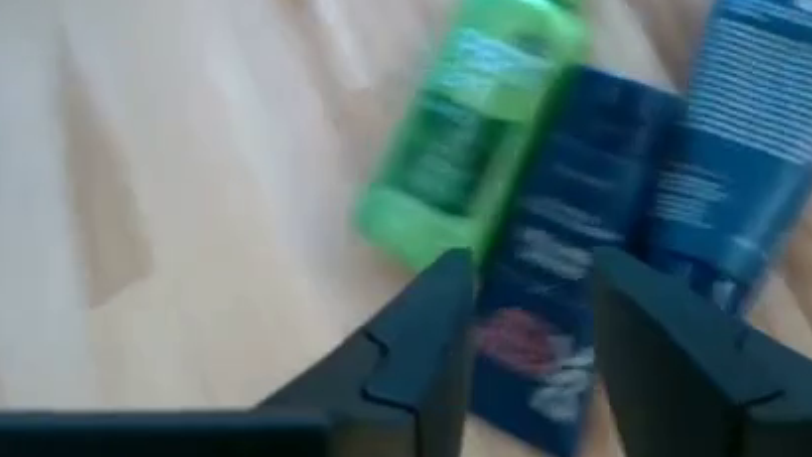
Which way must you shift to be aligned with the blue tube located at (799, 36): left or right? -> Right.
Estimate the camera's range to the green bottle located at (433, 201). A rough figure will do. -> 0.17 m.
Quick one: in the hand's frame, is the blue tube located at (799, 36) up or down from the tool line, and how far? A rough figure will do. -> 0.03 m up.
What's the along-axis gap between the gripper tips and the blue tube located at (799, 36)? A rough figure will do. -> 0.07 m.
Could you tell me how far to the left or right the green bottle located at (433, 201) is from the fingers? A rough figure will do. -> 0.02 m to the left.
